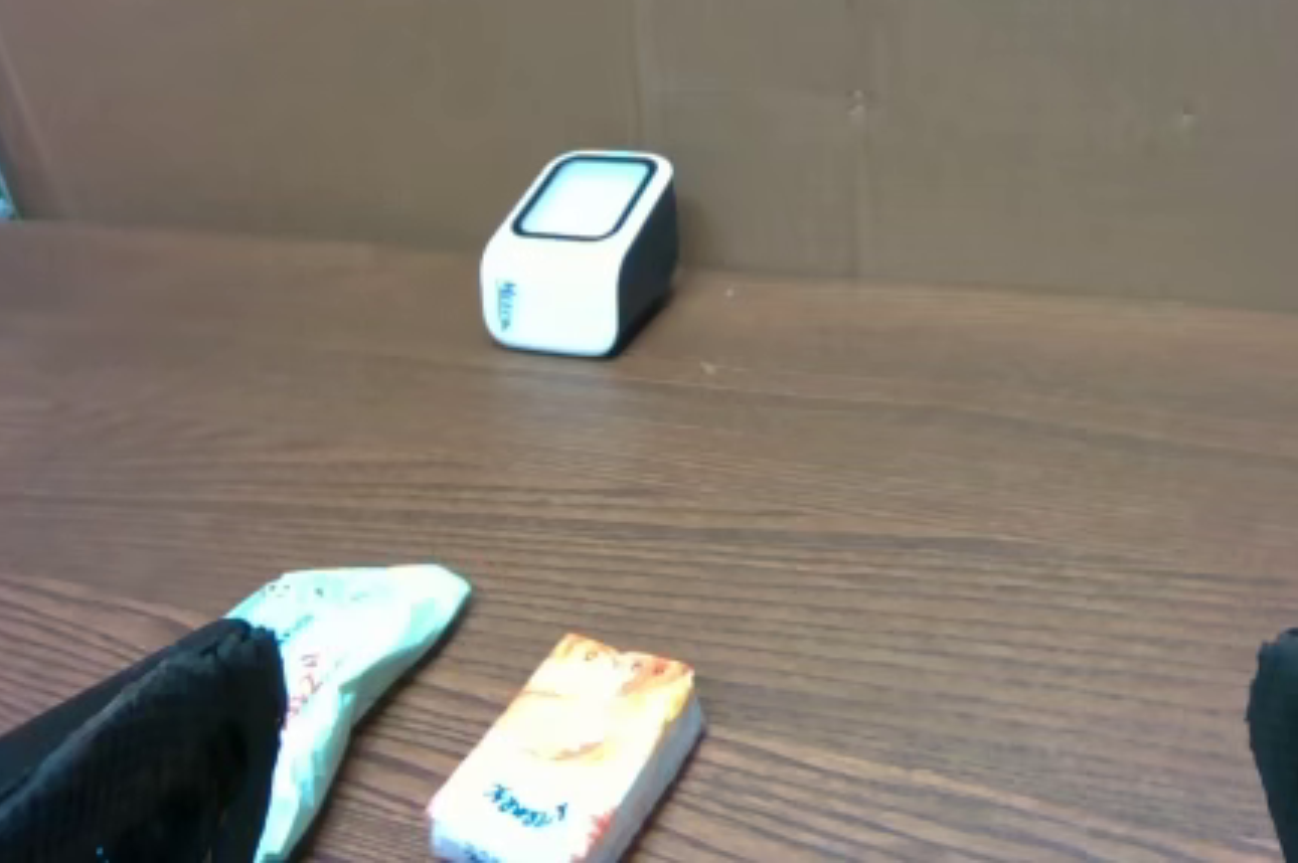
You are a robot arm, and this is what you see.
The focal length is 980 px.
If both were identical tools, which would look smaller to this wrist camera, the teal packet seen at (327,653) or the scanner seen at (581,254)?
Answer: the scanner
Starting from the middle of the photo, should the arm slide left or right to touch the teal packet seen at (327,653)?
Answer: left
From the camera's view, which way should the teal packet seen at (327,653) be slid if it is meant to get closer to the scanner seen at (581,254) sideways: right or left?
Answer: right
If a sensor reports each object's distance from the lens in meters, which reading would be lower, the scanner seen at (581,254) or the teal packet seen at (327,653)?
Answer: the teal packet
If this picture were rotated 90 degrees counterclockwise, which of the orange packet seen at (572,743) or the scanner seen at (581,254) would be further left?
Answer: the scanner
